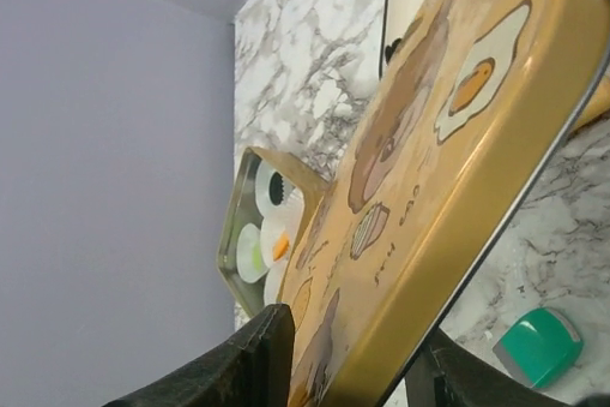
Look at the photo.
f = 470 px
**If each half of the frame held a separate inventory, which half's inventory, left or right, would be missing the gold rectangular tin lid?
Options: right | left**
left

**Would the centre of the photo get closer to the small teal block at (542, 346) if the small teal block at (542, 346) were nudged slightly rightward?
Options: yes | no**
no

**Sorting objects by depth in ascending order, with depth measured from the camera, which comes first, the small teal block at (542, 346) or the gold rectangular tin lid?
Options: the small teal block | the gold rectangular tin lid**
the gold rectangular tin lid

